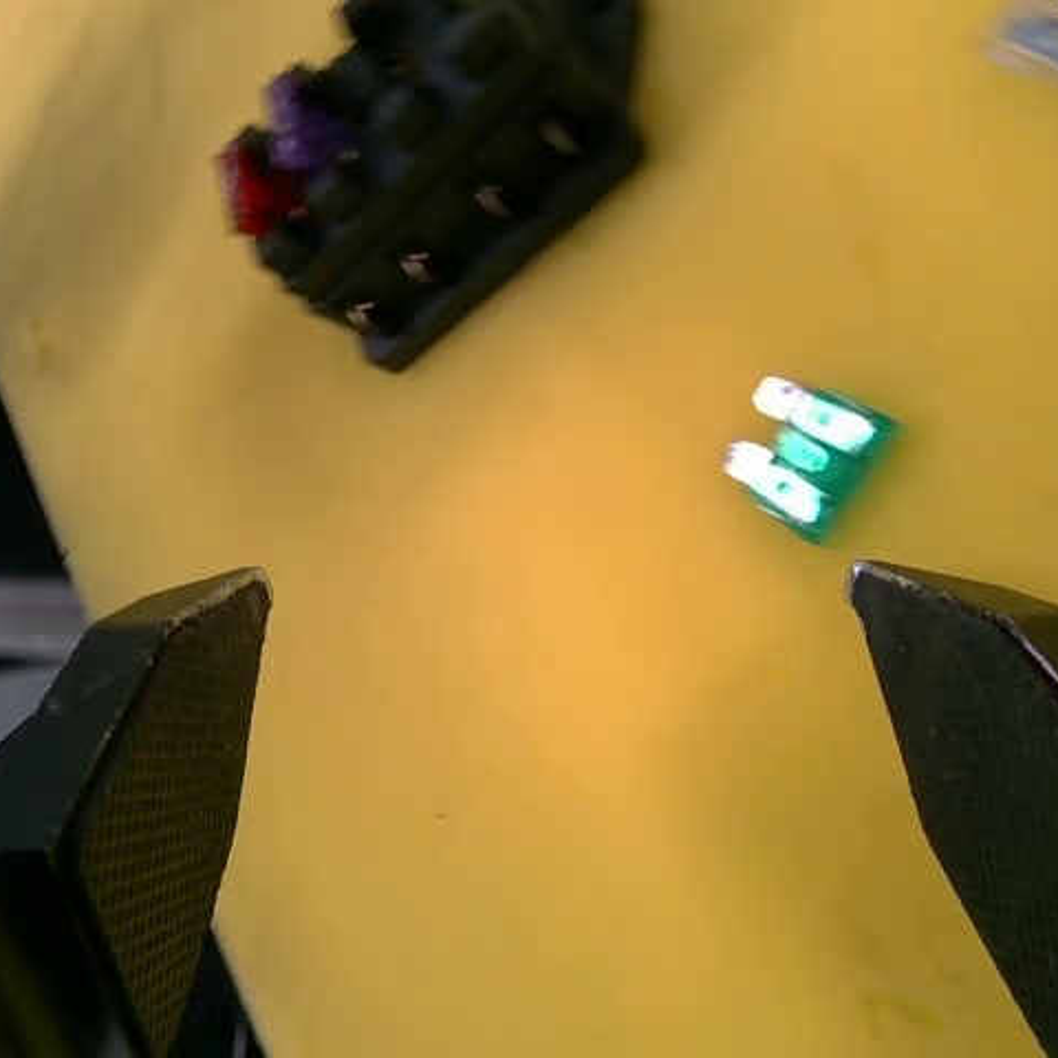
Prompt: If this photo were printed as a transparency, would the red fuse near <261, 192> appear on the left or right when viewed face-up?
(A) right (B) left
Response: B

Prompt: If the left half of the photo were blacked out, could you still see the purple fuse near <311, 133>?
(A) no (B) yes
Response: A

